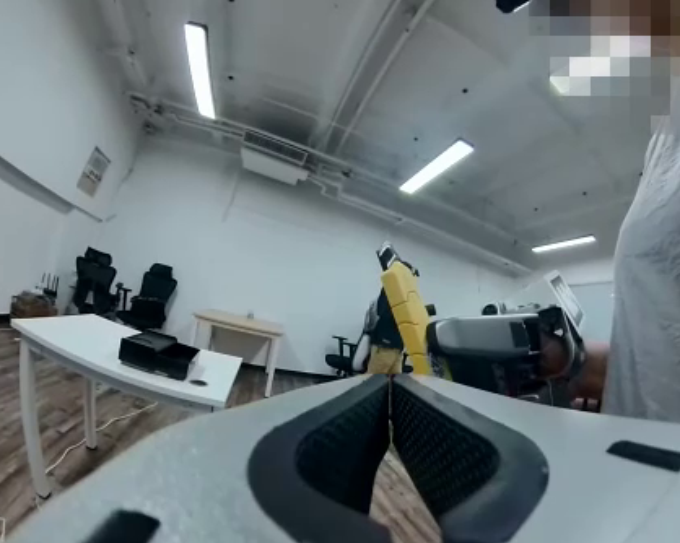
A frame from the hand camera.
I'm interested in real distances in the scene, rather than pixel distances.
the point at column 244, row 179 to the point at column 275, row 238 dist ... 1.1 m
the point at column 358, row 57 depth (from camera) ... 1.9 m
range to the point at column 244, row 179 ... 3.7 m
the point at column 191, row 130 camera distance ... 3.5 m
estimated 3D distance, the point at column 601, row 254 to the point at column 238, row 324 ... 6.2 m
